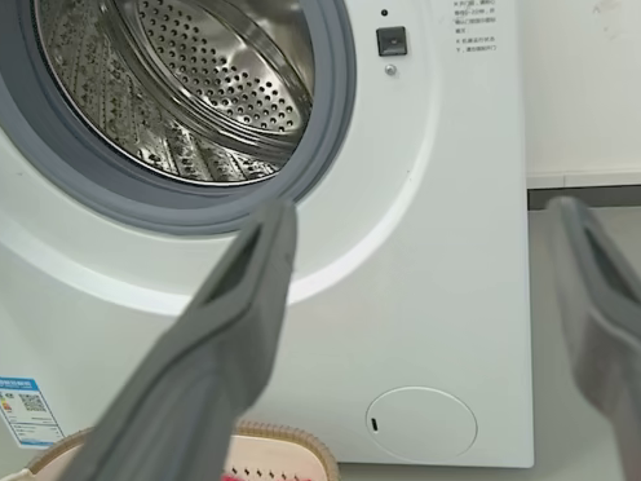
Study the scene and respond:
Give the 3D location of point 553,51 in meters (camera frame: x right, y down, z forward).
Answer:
(0.383, -0.314, 0.992)

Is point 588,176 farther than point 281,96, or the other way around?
point 588,176

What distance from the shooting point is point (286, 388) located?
2.207ft

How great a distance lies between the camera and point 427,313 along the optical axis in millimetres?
582

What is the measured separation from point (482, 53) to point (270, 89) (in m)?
0.532

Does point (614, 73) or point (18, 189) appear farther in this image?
point (614, 73)

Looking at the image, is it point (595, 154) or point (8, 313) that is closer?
point (8, 313)

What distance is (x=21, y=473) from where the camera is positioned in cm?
62.8

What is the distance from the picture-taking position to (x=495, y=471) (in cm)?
70.7

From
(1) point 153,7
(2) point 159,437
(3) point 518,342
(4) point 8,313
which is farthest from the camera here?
(1) point 153,7

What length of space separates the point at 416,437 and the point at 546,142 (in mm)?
623

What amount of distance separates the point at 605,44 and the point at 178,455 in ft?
3.495

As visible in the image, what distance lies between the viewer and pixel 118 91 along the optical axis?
91.3 centimetres

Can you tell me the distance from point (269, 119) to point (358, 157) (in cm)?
44.9

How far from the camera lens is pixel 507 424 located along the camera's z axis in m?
0.639

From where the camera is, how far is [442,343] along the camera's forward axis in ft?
1.961

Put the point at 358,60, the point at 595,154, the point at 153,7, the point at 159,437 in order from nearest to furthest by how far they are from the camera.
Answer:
1. the point at 159,437
2. the point at 358,60
3. the point at 153,7
4. the point at 595,154

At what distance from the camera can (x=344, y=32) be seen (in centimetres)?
48.3

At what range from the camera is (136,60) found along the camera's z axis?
0.961 m

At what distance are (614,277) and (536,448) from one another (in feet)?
2.299

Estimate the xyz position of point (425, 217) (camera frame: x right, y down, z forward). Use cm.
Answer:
(8.8, -2.0, 52.9)

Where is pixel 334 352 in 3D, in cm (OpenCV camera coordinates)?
(1.4, 10.7, 63.5)

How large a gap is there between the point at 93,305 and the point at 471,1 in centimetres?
47.2
